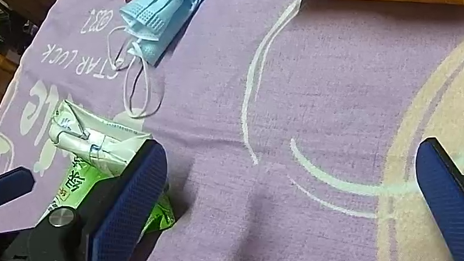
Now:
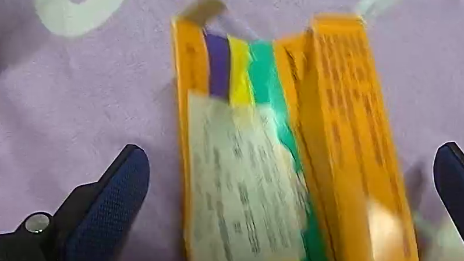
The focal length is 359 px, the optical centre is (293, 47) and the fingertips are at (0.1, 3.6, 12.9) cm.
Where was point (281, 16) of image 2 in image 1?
[210, 114]
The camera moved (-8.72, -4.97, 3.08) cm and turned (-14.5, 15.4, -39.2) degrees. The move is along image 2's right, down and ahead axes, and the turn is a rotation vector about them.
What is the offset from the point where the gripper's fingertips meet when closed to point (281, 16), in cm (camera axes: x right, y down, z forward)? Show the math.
Same point in image 1: (210, 114)
Lens distortion: small
Without the rotation = (210, 114) rotated by (14.5, -15.4, 39.2) degrees = (109, -79)
Disparity in x = 109 − 281 = -172 px
Pixels from centre = 109 − 293 = -184 px
Depth = (focal length × move right − pixels from centre × move ahead) ÷ disparity = (359 × (-8.72) − (-184) × 3.08) ÷ (-172) = (-3130.48 − (-566.72)) ÷ (-172) = -2563.76 ÷ (-172) = 14.9 cm
Right of the camera = (x − centre x) × depth ÷ focal length = (281 − 293) × 14.9 ÷ 359 = -0.5 cm
Down from the camera = (y − centre y) × depth ÷ focal length = (16 − 47) × 14.9 ÷ 359 = -1.3 cm
From the fingertips = (right, down, depth) − fingertips = (-0.5, -1.3, 14.9) − (0.1, 3.6, 12.9) = (-0.6, -4.9, 2.0) cm
Between the fingers? no
